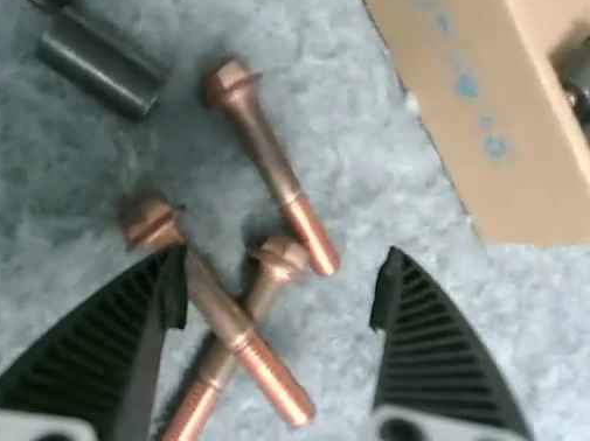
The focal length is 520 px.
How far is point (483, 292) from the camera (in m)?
0.198
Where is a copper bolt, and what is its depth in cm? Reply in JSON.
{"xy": [230, 85], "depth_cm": 15.8}
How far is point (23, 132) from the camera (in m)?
0.145
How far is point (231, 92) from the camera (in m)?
0.158
